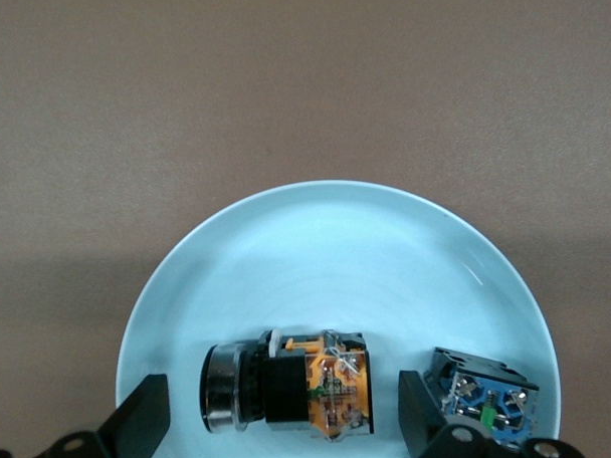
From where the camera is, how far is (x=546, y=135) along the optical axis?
168mm

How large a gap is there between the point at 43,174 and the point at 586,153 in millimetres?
247

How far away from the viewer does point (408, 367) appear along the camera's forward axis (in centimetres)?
17.1

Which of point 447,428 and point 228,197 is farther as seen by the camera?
point 228,197

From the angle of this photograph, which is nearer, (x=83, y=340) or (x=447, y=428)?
(x=447, y=428)

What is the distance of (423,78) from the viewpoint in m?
0.171

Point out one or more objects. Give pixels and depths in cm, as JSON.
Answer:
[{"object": "light blue plate", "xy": [339, 249], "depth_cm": 17.2}, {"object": "orange switch", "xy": [287, 396], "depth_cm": 15.0}]

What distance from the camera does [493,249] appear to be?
0.154 metres

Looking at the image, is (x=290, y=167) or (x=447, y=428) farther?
(x=290, y=167)

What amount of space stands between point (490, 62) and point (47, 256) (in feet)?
0.727

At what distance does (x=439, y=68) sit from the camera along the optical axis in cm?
17.1

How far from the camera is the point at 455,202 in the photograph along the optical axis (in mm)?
172

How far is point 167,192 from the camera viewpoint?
180 millimetres

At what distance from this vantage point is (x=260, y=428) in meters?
0.176

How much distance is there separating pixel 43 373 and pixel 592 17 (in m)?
0.297

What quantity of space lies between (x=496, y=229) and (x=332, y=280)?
0.077m

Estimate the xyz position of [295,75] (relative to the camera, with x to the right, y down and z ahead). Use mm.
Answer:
(-4, -69, 175)

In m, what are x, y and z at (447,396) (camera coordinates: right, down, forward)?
(0.056, 0.066, 0.151)
